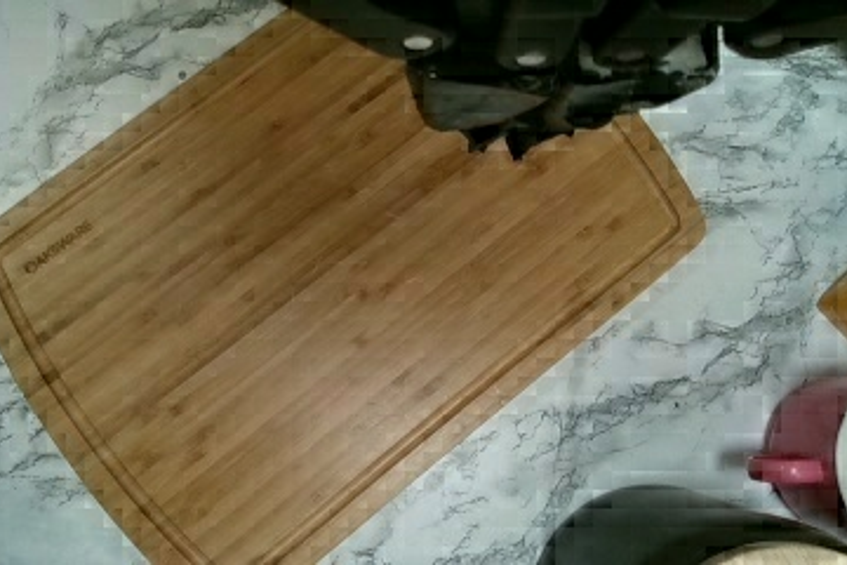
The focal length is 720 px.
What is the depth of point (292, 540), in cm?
43.6
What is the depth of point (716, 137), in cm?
49.7
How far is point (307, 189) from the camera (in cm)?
47.3
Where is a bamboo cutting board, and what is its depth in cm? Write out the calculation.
Pixel: (330, 293)
Endpoints: (198, 76), (463, 437)
Span in pixels = sqrt((463 - 198)**2 + (437 - 76)**2) = 448 px
Real span ~ 29.3 cm
Depth = focal length * real span / span in pixels = 720 * 29.3 / 448 = 47.1 cm
